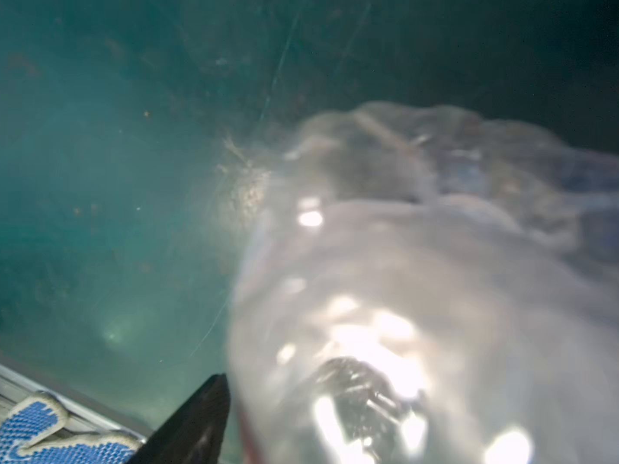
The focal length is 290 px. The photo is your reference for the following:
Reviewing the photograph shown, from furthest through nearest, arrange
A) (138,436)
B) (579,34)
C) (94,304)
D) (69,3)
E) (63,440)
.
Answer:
(63,440)
(138,436)
(94,304)
(69,3)
(579,34)

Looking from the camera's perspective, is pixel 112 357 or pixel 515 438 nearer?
pixel 515 438

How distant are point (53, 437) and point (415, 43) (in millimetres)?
336

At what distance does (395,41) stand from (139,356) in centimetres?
18.8

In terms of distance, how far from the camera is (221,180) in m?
0.104

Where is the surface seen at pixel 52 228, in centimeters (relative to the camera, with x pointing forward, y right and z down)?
(15.2, -11.9, -0.2)

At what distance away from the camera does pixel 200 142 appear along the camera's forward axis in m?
0.101

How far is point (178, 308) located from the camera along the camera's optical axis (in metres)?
0.143

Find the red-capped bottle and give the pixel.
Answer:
(419,343)

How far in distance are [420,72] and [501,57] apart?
0.018 m

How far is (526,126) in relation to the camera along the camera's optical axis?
0.064 metres

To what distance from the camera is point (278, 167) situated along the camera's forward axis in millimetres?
94

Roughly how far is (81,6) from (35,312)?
0.172m

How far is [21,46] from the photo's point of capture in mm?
112

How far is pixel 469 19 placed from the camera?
0.060 meters

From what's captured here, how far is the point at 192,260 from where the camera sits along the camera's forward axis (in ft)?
0.414

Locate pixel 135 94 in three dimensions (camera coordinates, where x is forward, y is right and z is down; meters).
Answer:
(0.103, -0.057, -0.043)

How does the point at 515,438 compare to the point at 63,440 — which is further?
the point at 63,440
